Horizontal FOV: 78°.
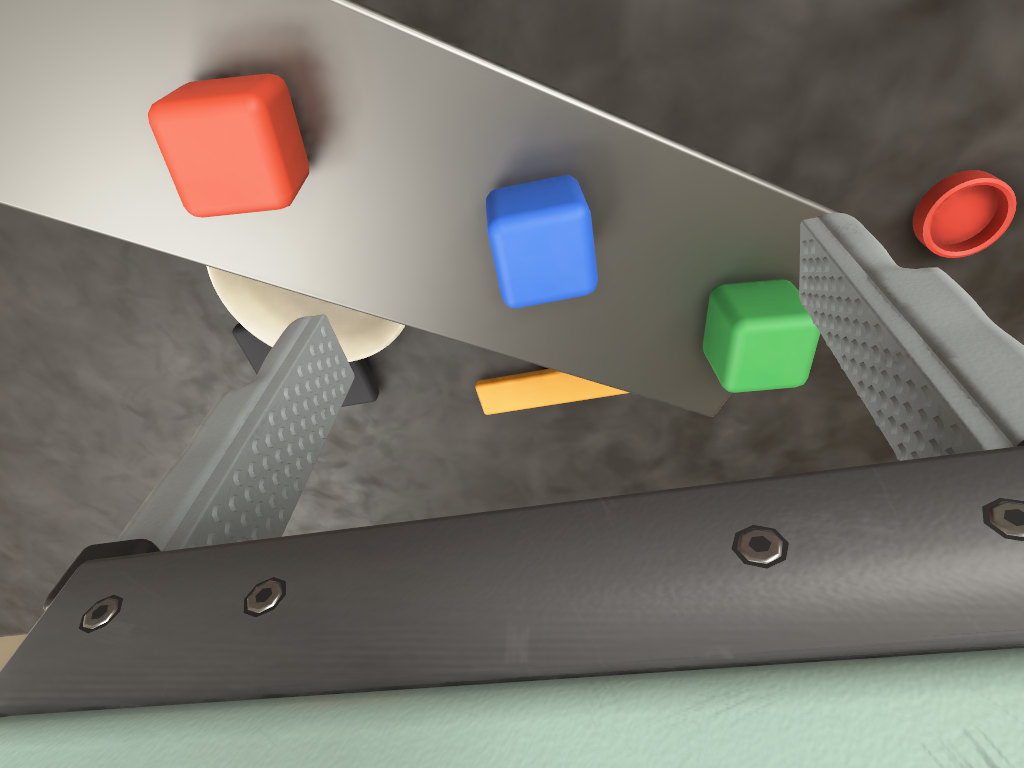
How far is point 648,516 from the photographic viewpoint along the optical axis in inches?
2.49

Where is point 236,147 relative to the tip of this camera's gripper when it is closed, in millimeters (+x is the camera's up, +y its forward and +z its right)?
(65, 72, -107)

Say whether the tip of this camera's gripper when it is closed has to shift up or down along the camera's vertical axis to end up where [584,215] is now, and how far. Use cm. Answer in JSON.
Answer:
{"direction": "up", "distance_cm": 4.7}

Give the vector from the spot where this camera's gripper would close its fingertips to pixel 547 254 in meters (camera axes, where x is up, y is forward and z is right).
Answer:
(0.034, 0.104, 0.004)

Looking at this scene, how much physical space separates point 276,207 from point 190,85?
2.15 inches

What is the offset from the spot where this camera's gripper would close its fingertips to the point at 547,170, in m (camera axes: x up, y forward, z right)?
(0.075, 0.125, 0.006)

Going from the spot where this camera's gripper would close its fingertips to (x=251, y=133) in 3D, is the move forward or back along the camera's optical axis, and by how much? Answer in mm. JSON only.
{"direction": "forward", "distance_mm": 69}

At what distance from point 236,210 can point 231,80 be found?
49 mm

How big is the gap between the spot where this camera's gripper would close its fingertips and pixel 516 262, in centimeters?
11.0

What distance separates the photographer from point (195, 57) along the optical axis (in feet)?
0.795

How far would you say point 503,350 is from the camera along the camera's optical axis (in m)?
0.332

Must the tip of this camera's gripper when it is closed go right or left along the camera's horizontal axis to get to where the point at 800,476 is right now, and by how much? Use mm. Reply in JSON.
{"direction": "right", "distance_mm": 19}

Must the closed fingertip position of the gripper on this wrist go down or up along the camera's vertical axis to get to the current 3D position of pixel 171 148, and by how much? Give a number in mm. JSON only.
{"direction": "up", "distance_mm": 64}

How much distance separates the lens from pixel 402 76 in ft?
0.822

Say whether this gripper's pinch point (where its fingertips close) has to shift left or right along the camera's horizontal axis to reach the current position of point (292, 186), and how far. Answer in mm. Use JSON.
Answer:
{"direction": "left", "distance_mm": 93}

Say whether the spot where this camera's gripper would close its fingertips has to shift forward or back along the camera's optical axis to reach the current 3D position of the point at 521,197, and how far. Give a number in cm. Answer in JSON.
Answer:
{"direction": "forward", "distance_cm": 11.0}

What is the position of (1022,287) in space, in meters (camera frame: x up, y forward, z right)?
(0.064, 0.417, 0.337)

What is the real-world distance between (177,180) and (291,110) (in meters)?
0.052

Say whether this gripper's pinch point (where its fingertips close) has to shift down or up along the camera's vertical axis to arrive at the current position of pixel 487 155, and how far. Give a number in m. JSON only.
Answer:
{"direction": "up", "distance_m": 0.080}

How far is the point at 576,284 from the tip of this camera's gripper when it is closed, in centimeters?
11.6
